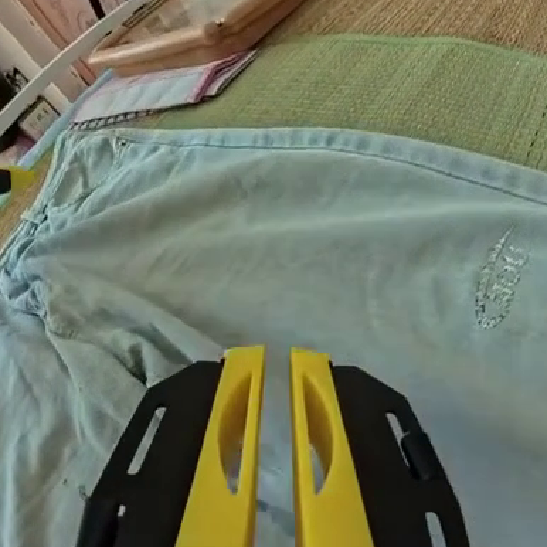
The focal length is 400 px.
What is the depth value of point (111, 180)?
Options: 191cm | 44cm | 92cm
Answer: 44cm
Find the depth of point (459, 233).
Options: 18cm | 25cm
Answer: 25cm
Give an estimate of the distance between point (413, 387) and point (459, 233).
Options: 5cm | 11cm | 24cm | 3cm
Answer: 11cm
